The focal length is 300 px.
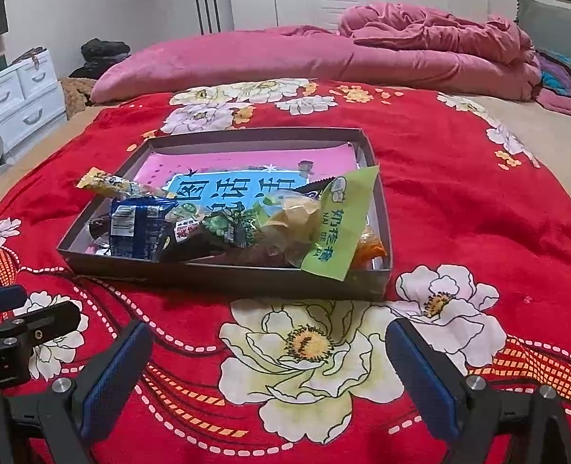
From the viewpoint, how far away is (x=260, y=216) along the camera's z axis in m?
0.211

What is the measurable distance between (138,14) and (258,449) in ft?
10.984

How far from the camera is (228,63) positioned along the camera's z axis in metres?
0.633

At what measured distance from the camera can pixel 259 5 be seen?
2.027 metres

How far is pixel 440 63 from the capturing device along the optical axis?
0.608m

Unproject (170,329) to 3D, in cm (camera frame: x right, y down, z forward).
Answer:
(-8.5, 7.2, 19.8)

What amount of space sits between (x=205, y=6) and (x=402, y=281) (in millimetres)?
3569

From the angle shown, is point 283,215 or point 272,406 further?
point 283,215

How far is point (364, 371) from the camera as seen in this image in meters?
0.163

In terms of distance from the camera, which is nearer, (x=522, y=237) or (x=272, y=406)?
(x=272, y=406)

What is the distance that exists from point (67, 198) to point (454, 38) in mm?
1034

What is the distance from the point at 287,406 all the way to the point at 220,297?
9.9cm

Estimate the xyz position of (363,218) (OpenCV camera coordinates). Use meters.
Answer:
(0.047, -0.008, 0.174)

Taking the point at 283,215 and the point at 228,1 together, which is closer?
the point at 283,215

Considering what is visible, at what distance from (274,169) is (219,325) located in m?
0.206

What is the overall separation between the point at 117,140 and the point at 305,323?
47.8cm

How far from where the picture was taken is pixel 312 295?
0.210 metres

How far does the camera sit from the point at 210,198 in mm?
310

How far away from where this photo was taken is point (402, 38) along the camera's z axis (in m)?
0.606

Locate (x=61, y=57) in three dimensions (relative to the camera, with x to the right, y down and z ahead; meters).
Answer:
(-1.619, -1.309, 1.391)

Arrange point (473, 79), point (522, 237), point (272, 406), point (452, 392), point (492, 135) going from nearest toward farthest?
point (452, 392)
point (272, 406)
point (522, 237)
point (492, 135)
point (473, 79)

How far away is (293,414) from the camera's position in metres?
0.148

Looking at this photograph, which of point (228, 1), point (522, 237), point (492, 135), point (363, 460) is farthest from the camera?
point (228, 1)
